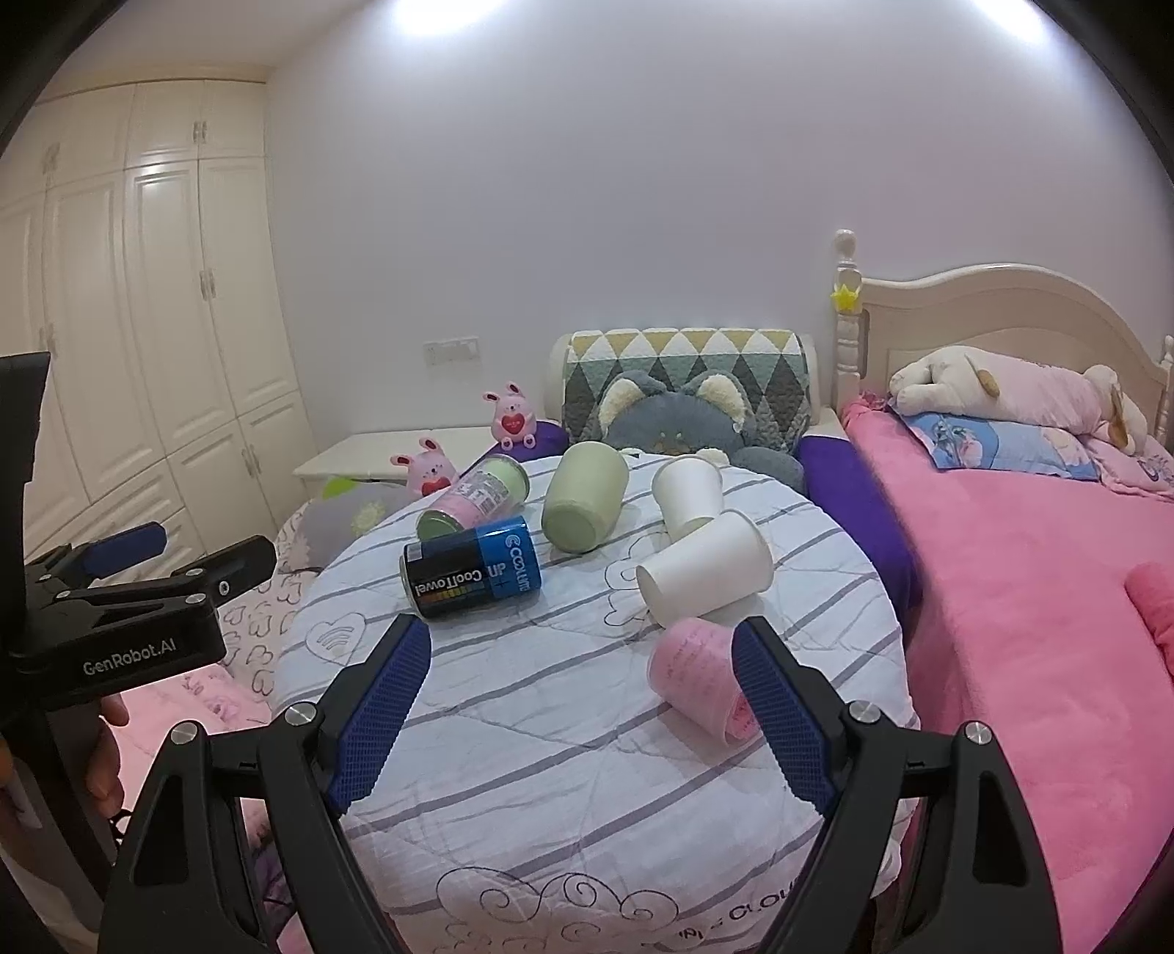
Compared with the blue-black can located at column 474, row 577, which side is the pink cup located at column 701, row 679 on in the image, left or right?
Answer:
right
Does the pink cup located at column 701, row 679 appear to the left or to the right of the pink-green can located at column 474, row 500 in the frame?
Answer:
right
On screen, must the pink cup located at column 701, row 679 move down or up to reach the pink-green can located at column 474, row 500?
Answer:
up
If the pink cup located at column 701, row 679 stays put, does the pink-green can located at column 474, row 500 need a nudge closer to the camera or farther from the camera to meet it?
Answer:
closer
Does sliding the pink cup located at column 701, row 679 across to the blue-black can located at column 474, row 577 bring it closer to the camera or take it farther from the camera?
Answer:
farther
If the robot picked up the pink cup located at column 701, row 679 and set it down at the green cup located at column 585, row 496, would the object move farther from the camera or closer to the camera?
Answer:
farther
